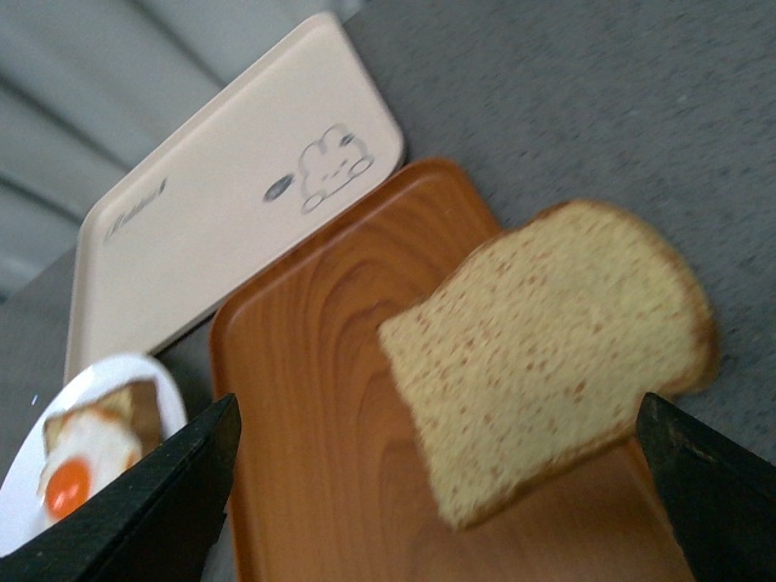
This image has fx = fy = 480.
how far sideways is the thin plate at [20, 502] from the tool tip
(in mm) left 298
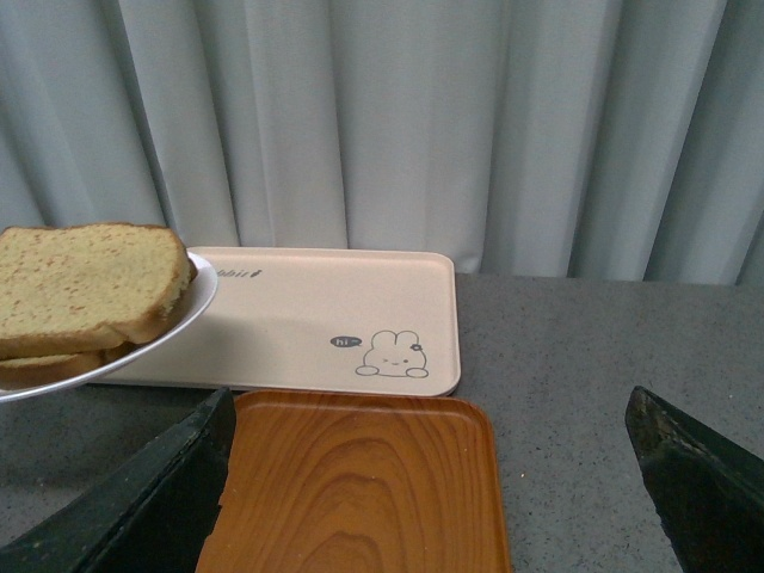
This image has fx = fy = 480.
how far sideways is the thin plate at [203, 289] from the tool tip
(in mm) left 146
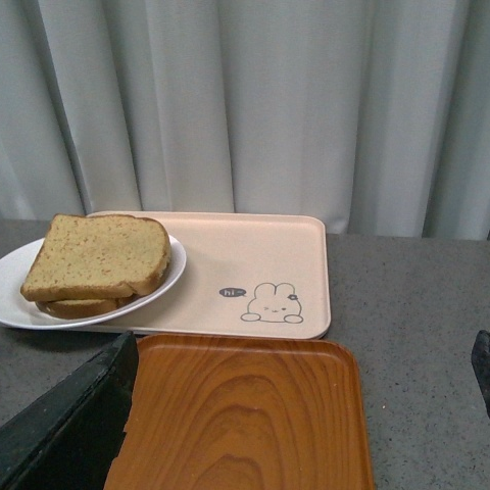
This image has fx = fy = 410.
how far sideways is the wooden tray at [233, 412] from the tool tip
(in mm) left 35
